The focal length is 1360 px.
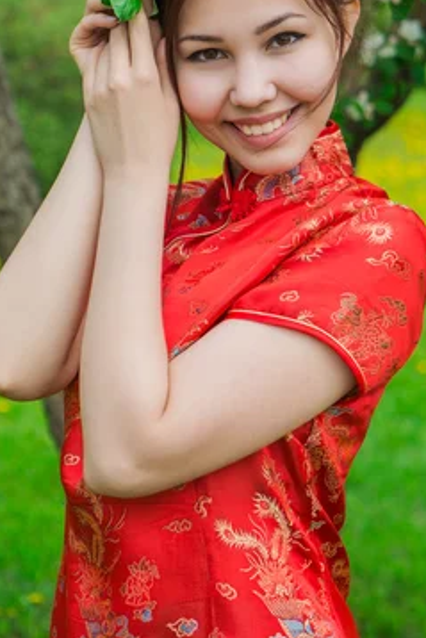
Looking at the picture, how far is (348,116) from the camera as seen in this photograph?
9.41 ft

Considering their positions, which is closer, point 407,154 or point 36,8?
point 36,8

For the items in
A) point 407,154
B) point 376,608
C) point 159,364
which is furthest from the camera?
point 407,154

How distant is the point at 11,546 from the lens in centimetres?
444

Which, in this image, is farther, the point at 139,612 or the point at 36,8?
the point at 36,8

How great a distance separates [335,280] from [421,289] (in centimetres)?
14

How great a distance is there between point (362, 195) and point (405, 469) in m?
3.59

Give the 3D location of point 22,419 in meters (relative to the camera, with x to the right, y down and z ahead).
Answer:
(-0.82, 0.43, 5.86)

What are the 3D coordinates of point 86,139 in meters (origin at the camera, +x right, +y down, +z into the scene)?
(-0.16, -0.23, 1.71)

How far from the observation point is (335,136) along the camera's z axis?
1.71 meters

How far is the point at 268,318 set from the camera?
153 centimetres

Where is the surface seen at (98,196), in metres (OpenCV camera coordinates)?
(-0.14, -0.15, 1.70)

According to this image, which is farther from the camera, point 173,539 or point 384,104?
point 384,104

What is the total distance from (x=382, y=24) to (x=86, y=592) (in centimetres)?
199

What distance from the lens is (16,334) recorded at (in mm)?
1684

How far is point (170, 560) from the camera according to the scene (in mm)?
1587

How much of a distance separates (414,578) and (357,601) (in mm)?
233

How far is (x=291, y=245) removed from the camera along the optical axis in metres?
1.59

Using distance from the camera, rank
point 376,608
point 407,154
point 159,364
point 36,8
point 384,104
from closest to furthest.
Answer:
point 159,364
point 384,104
point 376,608
point 36,8
point 407,154

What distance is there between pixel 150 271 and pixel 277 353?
17 cm

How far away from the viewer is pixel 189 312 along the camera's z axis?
62.9 inches

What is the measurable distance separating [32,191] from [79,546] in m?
1.71

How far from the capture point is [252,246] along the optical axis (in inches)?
64.1
